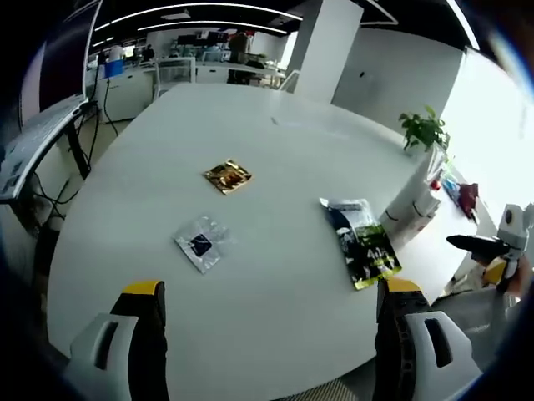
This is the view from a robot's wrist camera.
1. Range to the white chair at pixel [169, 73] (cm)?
That's 125 centimetres.
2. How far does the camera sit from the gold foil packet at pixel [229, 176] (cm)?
Maybe 29 centimetres.
